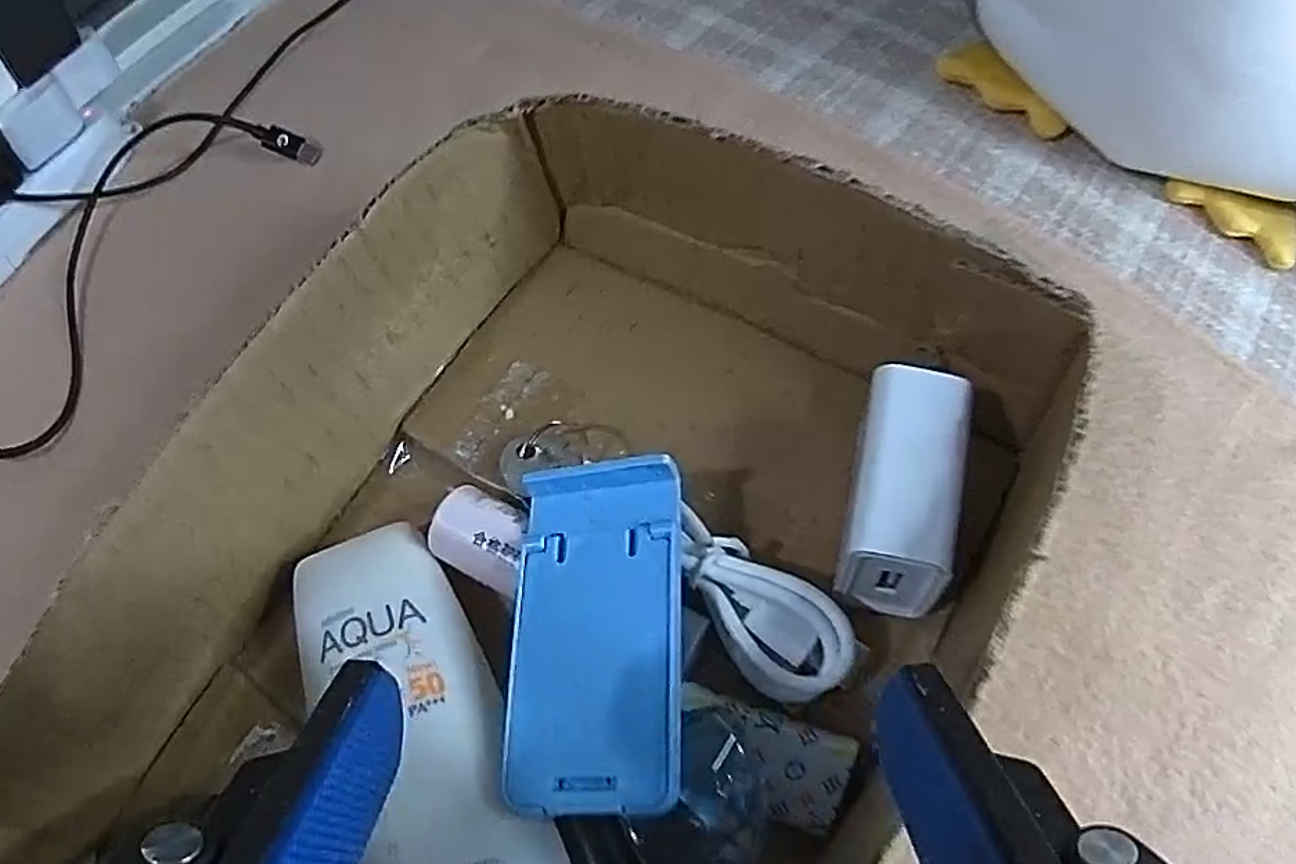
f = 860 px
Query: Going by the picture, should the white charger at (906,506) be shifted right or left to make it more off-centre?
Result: right
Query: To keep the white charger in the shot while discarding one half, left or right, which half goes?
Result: left
